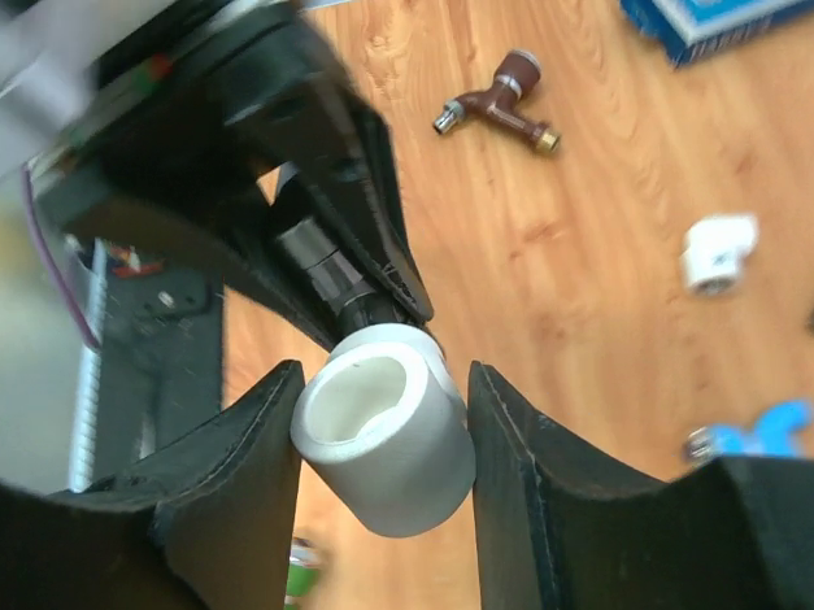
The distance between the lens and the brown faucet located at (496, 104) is 20in.
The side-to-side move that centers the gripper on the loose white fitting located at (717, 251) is 10in to the right.
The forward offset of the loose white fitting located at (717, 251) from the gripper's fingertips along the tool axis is 8in.
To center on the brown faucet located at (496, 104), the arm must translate right.
